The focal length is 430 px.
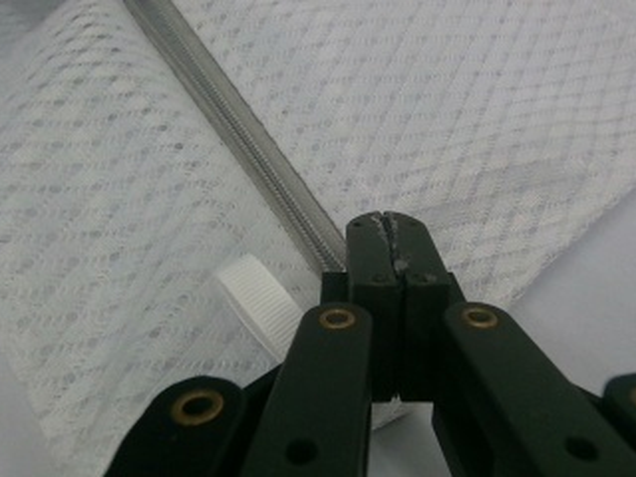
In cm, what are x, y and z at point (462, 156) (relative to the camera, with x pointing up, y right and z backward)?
(2.5, 4.3, -12.6)

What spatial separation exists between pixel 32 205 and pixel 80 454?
6.0 cm

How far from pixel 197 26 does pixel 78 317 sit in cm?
10.8

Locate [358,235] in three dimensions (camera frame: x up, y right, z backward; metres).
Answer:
(0.001, 0.009, -0.088)

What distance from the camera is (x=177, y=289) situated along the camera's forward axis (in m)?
0.10

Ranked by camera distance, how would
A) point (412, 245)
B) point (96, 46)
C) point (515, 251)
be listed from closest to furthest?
1. point (412, 245)
2. point (515, 251)
3. point (96, 46)

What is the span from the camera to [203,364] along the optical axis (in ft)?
0.30

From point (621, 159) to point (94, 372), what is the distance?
0.481 feet

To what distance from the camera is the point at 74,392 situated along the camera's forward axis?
91mm

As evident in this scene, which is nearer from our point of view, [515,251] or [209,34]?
[515,251]

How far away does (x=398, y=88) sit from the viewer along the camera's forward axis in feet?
0.46

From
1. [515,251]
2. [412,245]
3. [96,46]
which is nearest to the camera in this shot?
[412,245]

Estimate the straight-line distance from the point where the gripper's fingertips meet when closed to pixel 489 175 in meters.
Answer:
0.04

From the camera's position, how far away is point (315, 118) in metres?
0.14

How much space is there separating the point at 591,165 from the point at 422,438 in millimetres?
91

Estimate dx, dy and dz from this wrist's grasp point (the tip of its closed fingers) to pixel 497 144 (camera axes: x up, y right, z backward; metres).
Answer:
(0.035, 0.036, -0.016)

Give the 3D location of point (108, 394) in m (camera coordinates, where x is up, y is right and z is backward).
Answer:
(-0.031, -0.042, -0.090)

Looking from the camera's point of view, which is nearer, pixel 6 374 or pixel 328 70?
pixel 6 374

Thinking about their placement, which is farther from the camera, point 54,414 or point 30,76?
point 30,76

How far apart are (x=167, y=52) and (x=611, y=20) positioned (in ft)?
0.51

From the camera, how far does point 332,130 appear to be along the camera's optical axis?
13.3 centimetres

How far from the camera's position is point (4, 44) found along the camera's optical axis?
0.17 m

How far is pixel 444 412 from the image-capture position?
0.07 m

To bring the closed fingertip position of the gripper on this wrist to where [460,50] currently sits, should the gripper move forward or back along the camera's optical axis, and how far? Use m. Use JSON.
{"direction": "forward", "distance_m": 0.035}

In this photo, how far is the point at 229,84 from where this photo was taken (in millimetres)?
136

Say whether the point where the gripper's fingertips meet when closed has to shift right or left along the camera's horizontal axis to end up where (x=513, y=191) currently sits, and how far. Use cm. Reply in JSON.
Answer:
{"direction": "right", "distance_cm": 3.6}

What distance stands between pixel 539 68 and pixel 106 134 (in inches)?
5.41
